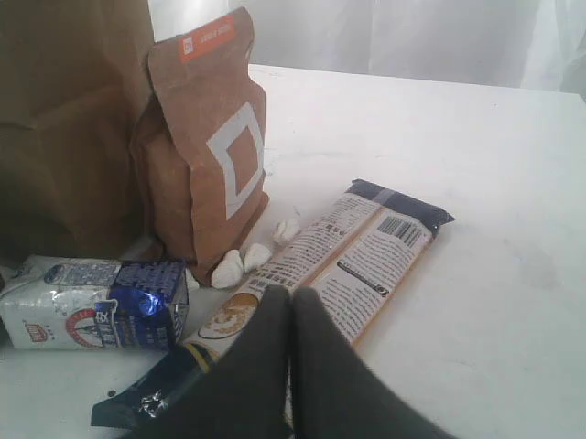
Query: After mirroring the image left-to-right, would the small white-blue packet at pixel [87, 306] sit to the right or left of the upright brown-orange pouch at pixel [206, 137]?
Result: Right.
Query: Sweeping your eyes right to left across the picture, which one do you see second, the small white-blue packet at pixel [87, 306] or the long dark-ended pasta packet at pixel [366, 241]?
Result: The small white-blue packet.
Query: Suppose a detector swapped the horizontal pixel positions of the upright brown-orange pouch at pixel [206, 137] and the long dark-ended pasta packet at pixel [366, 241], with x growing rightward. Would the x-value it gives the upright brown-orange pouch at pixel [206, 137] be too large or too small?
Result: Too large.
